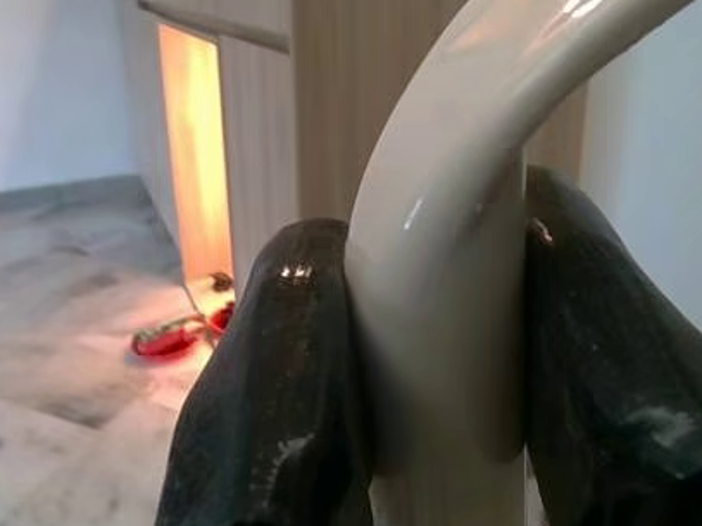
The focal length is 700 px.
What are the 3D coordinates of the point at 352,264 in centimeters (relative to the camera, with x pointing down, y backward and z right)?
(0.0, -7.5, 0.0)

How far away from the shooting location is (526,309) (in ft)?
0.232

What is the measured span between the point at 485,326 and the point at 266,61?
85.1 centimetres

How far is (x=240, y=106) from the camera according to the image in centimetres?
103.1

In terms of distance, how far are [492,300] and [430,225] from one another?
0.010m

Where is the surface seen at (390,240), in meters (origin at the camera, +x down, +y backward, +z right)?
(-0.002, -0.069, 0.004)

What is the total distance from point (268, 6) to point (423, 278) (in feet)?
2.719

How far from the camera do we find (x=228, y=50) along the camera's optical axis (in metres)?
1.042

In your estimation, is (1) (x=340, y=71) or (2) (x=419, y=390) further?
(1) (x=340, y=71)

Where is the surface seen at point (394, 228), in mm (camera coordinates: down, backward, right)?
(-4, -69, 4)

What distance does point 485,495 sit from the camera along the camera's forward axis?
0.264 ft

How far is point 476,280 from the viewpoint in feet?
0.219

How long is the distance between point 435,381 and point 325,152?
30.67 inches

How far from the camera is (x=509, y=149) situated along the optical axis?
0.066 metres

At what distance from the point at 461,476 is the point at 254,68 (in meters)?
0.906

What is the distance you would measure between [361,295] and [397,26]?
792 mm

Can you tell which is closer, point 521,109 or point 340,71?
point 521,109

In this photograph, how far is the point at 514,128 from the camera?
0.065 metres

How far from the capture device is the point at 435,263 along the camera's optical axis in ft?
0.215

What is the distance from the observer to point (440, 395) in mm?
74
